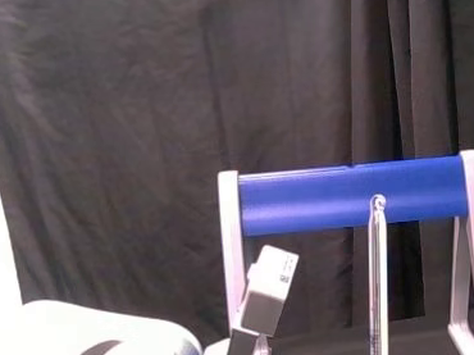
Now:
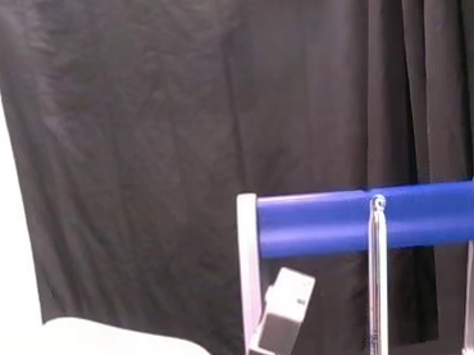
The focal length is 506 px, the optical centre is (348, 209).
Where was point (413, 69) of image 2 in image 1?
[397, 43]
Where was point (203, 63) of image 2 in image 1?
[181, 38]
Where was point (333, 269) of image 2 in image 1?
[317, 246]
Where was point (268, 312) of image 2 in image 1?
[250, 290]
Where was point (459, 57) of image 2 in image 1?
[444, 29]
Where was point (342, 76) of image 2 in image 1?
[325, 50]
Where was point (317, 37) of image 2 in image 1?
[298, 11]
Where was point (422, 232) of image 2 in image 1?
[408, 208]
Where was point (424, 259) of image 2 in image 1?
[410, 235]
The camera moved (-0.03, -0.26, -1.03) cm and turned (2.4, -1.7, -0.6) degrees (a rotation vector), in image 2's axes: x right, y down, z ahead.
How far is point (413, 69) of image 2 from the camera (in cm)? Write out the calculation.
Same point in image 1: (397, 43)
Lens distortion: small
Without the rotation = (397, 43) rotated by (-2.4, 1.7, 0.6) degrees = (413, 66)
Shift in y = 66 - 69 = -3 px, too small to triangulate
Depth by eye ~ 100.2 cm
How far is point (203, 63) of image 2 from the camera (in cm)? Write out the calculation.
Same point in image 1: (181, 38)
Lens distortion: small
Without the rotation = (181, 38) rotated by (-2.4, 1.7, 0.6) degrees = (201, 61)
Shift in x = 201 - 203 = -2 px, too small to triangulate
Depth by eye ~ 127.2 cm
